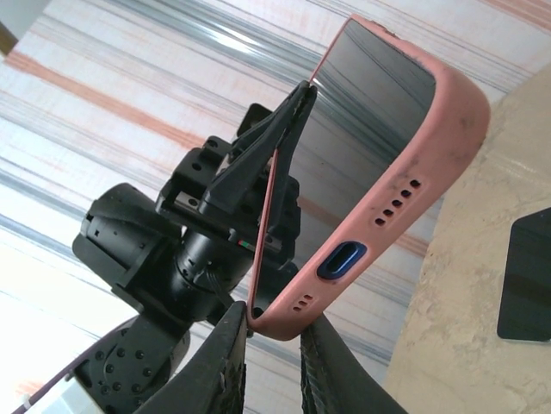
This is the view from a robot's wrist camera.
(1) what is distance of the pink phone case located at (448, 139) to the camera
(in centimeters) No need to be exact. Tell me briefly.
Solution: Its depth is about 5 cm.
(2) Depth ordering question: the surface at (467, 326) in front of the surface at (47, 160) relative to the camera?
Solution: Yes.
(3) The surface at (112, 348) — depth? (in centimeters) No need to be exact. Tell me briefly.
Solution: The surface at (112, 348) sits about 25 cm away.
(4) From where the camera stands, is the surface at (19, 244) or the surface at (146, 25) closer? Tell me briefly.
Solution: The surface at (19, 244) is closest.
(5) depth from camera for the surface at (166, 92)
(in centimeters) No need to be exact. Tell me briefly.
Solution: The surface at (166, 92) sits about 72 cm away.
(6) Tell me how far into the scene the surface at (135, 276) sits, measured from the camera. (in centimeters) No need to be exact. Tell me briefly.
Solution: Somewhere near 25 cm.
